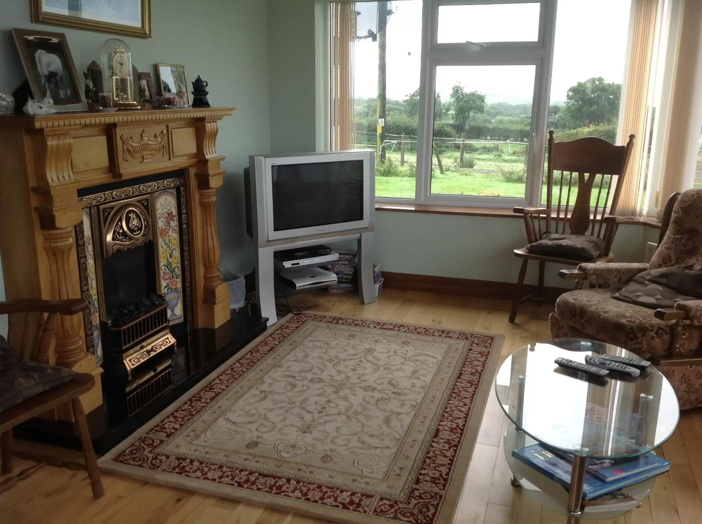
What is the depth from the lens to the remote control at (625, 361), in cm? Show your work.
Edges: (600, 356), (649, 366)
Physical span across the line of sight ≈ 19.0 cm
Span in pixels = √((649 − 600)² + (366 − 356)²) = 50 px
Focal length ≈ 620 px
Depth = focal length × physical span / span in pixels = 620 × 19.0 / 50 = 235.6 cm
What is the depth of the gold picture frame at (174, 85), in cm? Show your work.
Edges: (170, 64), (176, 107)
Physical span across the line of sight ≈ 24.2 cm
Span in pixels = √((176 − 170)² + (107 − 64)²) = 43 px
Depth = focal length × physical span / span in pixels = 620 × 24.2 / 43 = 348.9 cm
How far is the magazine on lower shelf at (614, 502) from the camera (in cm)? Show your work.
Edges: (582, 503), (636, 499)
Physical span across the line of sight ≈ 16.9 cm
Span in pixels = √((636 − 582)² + (503 − 499)²) = 54 px
Depth = focal length × physical span / span in pixels = 620 × 16.9 / 54 = 194.0 cm
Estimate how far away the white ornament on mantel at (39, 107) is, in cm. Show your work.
Edges: (23, 107), (54, 106)
Physical span across the line of sight ≈ 11.7 cm
Span in pixels = √((54 − 23)² + (107 − 106)²) = 31 px
Depth = focal length × physical span / span in pixels = 620 × 11.7 / 31 = 234.0 cm
